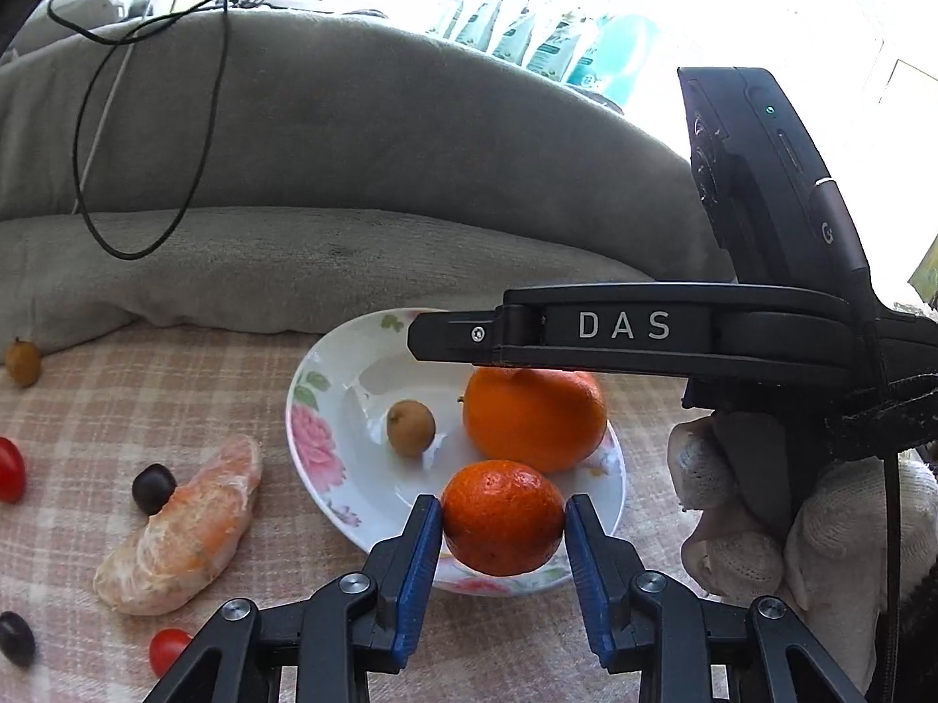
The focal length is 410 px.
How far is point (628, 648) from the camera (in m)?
0.064
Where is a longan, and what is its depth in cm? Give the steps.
Position in the image: (409, 427)
Edge pixels: (411, 400), (411, 459)
Size in the image = 459 - 400 = 59 px
True size ~ 3.0 cm
Distance from the camera = focal length * true size / size in the image = 410 * 3.0 / 59 = 20.8 cm
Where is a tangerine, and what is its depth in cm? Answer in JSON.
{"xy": [503, 517], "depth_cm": 10.4}
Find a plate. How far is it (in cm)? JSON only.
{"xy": [325, 484], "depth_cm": 14.8}
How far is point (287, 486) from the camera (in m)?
0.170
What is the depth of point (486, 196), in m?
0.264
